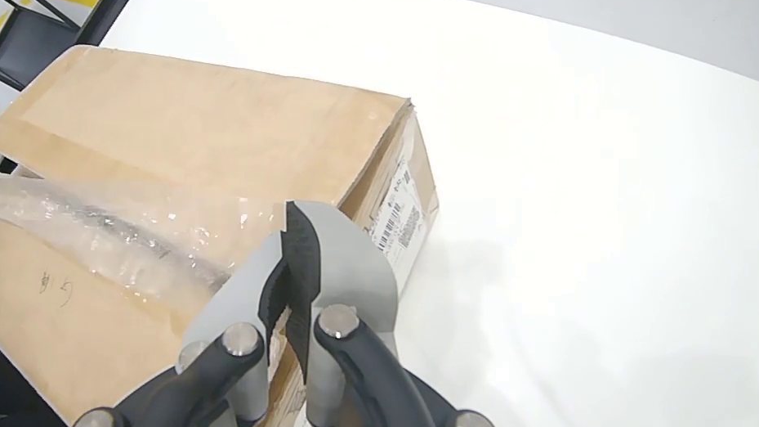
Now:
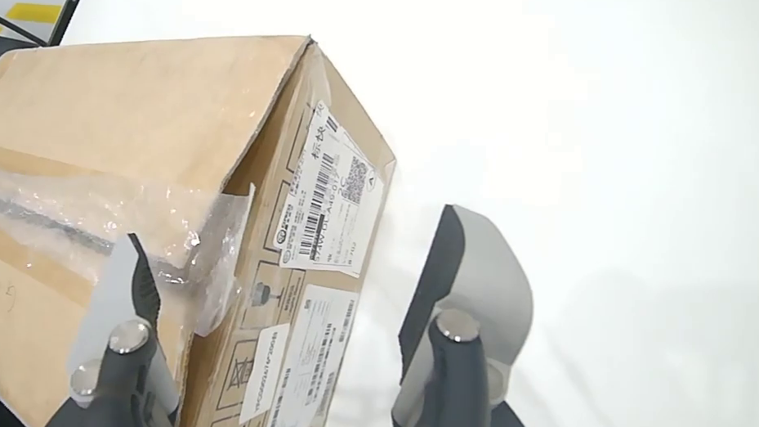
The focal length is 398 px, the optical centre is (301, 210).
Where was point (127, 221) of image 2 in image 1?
[212, 239]
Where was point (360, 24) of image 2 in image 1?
[417, 70]
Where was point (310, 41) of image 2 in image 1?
[409, 104]
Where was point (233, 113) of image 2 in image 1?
[330, 158]
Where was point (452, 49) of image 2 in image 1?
[504, 110]
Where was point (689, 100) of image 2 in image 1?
[722, 196]
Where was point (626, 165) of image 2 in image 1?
[658, 247]
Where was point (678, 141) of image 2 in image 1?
[708, 232]
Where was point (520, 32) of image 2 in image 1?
[572, 105]
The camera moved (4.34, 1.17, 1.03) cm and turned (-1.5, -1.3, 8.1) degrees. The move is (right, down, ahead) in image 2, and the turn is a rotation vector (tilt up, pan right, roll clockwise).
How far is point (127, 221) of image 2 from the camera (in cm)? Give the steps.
Same point in image 1: (212, 239)
Lens distortion: small
Corrected for the turn = (212, 239) rotated by (1.5, 1.3, -8.1) degrees = (226, 240)
Disparity in x = 226 − 127 = 99 px
Pixels from centre = 226 − 301 = -75 px
Depth = (focal length × move right − pixels from centre × move ahead) ÷ disparity = (398 × 4.34 − (-75) × 1.03) ÷ 99 = (1727.32 − (-77.25)) ÷ 99 = 1804.57 ÷ 99 = 18.2 cm
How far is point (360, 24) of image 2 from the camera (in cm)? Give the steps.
Same point in image 1: (417, 70)
Lens distortion: small
Corrected for the turn = (417, 70) rotated by (1.5, 1.3, -8.1) degrees = (406, 41)
Disparity in x = 406 − 360 = 46 px
Pixels from centre = 406 − 301 = 105 px
Depth = (focal length × move right − pixels from centre × move ahead) ÷ disparity = (398 × 4.34 − 105 × 1.03) ÷ 46 = (1727.32 − 108.15) ÷ 46 = 1619.17 ÷ 46 = 35.2 cm
